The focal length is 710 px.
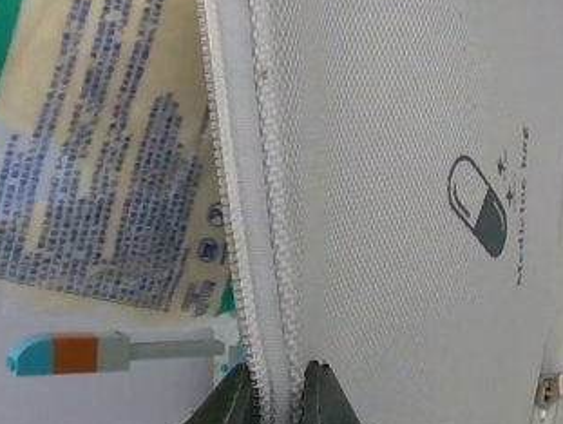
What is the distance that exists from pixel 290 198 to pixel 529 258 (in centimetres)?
14.7

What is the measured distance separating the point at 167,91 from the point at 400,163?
0.06 metres

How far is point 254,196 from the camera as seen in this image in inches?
4.95

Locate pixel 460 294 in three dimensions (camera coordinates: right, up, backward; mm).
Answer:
(51, -24, -201)

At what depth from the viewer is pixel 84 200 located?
139 millimetres

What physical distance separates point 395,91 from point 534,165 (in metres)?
0.10

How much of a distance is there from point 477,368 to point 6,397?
65.6 cm

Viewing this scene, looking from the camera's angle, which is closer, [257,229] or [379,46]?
[257,229]

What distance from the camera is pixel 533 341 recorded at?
25.5cm

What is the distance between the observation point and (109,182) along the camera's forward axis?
0.462 feet

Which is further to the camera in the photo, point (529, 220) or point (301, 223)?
point (529, 220)

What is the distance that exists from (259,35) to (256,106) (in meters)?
0.01

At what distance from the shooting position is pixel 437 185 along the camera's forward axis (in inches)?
7.52

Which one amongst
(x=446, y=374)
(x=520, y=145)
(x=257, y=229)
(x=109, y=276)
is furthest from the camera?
(x=520, y=145)

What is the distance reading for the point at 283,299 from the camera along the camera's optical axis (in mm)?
126

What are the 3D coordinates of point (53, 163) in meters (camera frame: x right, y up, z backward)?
(-0.042, 0.009, -0.134)

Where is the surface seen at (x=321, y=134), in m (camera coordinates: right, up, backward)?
(0.008, 0.016, -0.151)

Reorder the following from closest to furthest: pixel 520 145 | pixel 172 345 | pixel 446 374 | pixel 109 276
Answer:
pixel 109 276 → pixel 446 374 → pixel 520 145 → pixel 172 345

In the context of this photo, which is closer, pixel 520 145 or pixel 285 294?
pixel 285 294

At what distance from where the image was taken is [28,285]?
5.42 inches

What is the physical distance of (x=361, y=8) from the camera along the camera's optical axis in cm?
16.6

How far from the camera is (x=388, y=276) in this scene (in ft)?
0.56
